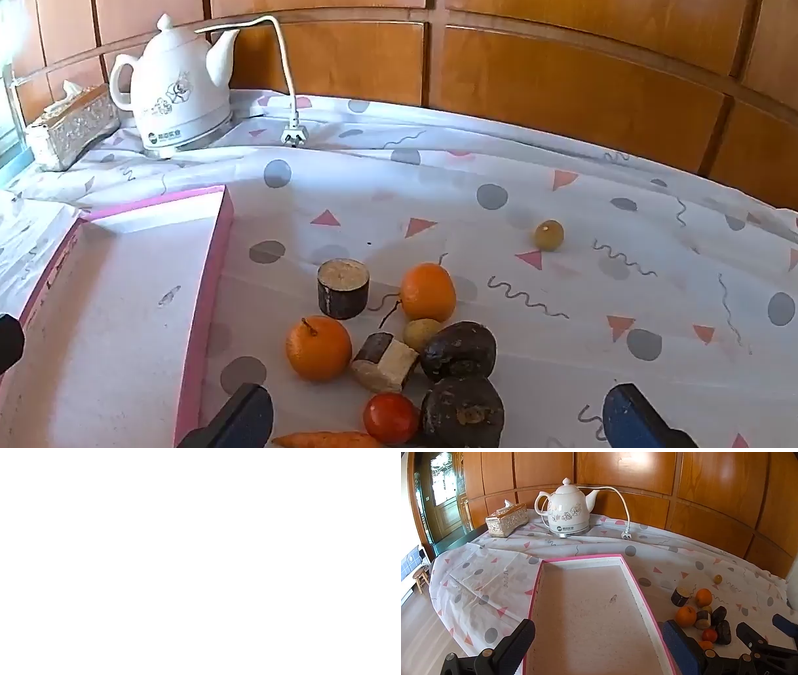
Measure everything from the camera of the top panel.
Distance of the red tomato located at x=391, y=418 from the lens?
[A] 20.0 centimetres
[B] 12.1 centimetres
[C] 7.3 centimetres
[A] 20.0 centimetres
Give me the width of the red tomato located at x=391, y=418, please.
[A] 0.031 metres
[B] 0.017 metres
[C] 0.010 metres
[A] 0.031 metres
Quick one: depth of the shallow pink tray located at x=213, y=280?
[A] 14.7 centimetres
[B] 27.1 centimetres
[B] 27.1 centimetres
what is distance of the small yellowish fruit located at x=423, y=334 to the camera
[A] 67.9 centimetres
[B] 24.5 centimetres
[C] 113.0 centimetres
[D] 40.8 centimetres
[B] 24.5 centimetres
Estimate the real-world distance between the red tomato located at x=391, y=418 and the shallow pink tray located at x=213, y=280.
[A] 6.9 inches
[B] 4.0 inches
[A] 6.9 inches
